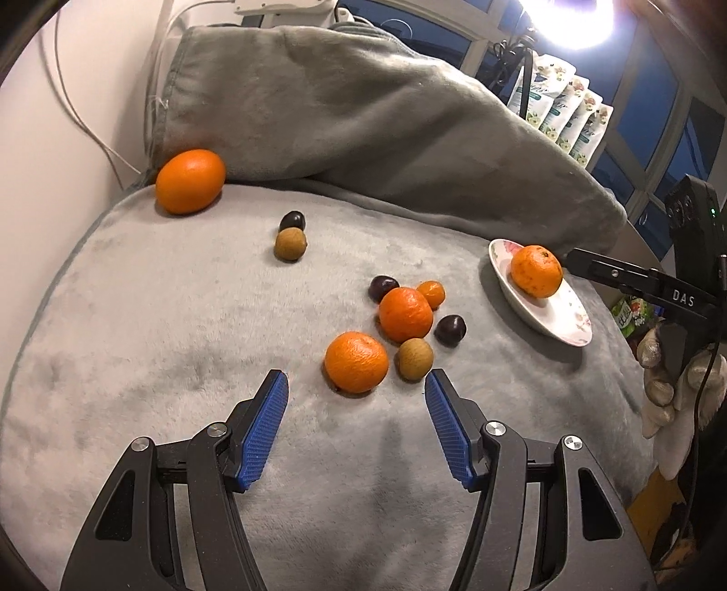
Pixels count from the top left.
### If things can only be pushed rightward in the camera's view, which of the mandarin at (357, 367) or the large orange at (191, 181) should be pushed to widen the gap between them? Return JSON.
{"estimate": "the mandarin"}

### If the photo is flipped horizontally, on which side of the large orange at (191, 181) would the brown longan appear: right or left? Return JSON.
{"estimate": "left"}

